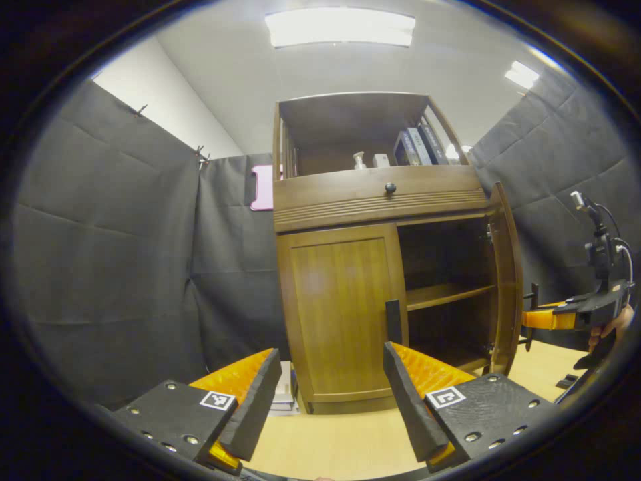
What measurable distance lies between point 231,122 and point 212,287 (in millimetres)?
2671

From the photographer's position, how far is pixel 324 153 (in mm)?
1065

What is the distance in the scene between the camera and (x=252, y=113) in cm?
232.2

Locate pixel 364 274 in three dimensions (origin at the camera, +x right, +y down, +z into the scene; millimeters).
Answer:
(109, 96, 520)

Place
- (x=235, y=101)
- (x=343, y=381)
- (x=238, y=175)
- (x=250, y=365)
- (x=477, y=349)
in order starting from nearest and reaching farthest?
1. (x=250, y=365)
2. (x=343, y=381)
3. (x=477, y=349)
4. (x=238, y=175)
5. (x=235, y=101)

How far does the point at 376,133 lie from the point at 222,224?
1.05 metres

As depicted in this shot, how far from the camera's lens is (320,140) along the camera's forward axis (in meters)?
1.03

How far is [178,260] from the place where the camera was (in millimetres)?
943

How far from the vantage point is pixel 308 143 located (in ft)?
3.43

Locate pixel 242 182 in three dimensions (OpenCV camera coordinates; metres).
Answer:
(-0.523, -0.444, 1.318)

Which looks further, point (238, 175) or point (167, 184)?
point (238, 175)

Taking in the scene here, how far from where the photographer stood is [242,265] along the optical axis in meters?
1.14

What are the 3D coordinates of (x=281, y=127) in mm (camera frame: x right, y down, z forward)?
(-182, -584, 836)

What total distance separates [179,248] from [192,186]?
0.50m

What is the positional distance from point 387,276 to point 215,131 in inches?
112.64

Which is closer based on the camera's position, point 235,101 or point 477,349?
point 477,349

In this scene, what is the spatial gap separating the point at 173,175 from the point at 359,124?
1.09m

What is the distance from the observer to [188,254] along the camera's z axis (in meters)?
1.03

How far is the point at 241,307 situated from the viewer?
1.07 m

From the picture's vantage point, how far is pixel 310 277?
0.53 meters

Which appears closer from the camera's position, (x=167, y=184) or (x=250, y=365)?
(x=250, y=365)

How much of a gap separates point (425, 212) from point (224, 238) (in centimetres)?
106.7

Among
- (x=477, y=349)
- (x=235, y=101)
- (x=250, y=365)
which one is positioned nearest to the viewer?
(x=250, y=365)
